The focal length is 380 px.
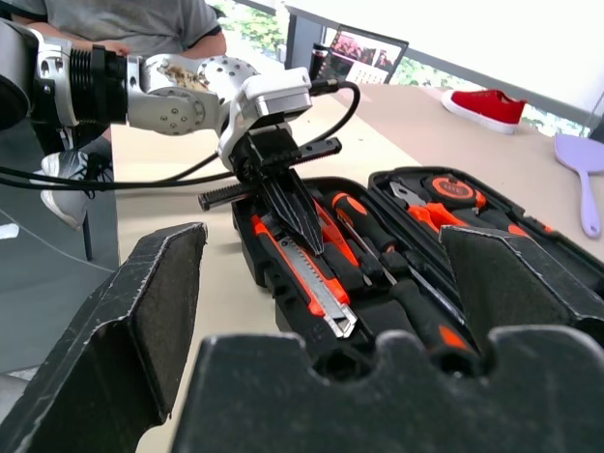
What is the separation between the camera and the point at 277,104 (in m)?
0.258

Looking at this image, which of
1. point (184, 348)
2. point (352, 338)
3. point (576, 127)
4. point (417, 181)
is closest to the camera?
point (184, 348)

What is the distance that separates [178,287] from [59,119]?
287mm

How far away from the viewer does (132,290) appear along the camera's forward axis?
0.204 feet

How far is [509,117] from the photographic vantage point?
0.715m

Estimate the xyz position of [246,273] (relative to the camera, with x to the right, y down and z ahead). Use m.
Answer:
(-0.044, 0.038, 0.304)

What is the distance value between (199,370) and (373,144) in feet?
1.824

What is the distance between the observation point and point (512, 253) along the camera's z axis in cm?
7.3

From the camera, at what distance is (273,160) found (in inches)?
11.25

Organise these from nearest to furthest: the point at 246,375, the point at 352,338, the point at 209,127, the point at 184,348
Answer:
the point at 246,375, the point at 184,348, the point at 352,338, the point at 209,127

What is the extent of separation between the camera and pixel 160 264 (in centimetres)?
7.0

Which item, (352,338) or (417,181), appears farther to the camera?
(417,181)

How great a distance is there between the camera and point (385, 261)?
0.299m

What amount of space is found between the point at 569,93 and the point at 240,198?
2.505 feet

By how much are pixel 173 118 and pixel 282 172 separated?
10.6cm

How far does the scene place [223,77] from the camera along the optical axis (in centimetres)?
31.8

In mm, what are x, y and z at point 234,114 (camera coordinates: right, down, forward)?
(-50, -83, 283)

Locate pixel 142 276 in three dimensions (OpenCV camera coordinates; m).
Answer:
(-0.027, 0.009, 0.065)

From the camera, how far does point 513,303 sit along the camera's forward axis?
0.071 m

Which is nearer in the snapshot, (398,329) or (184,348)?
(184,348)

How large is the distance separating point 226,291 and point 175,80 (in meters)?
0.173

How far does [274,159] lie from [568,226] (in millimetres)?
369

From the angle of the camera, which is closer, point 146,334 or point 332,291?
point 146,334
